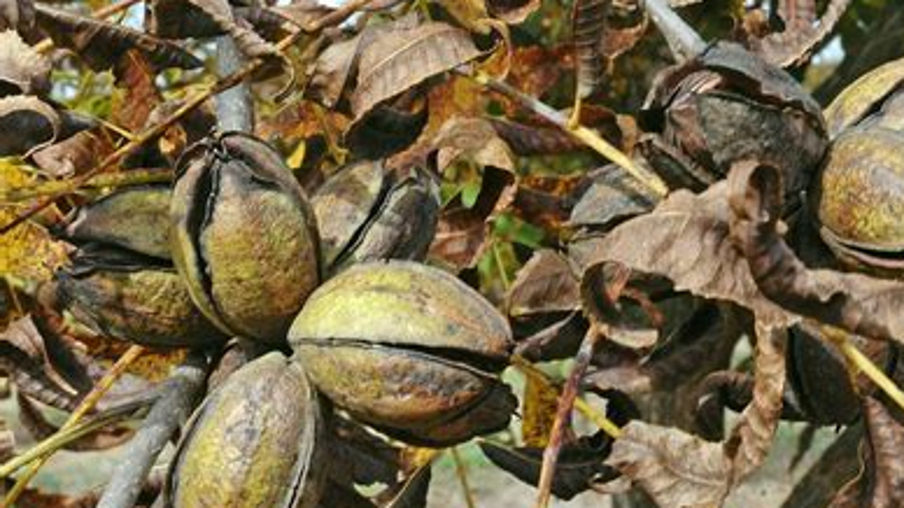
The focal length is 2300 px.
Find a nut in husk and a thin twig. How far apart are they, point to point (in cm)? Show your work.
Nut in husk: at (406, 350), depth ≈ 47.7 cm
Thin twig: at (574, 131), depth ≈ 49.4 cm
Gap across the image ≈ 5.8 cm
Depth gap = 49.4 − 47.7 = 1.7 cm
Total distance = √(gap across the image² + depth gap²) = √(5.8² + 1.7²) = 6.0 cm
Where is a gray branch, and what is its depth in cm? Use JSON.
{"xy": [231, 57], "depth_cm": 54.8}
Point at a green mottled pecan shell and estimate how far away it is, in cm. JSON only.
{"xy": [245, 469], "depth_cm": 46.9}
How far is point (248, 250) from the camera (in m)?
0.485
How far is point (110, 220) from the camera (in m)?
0.514
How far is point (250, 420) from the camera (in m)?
0.467
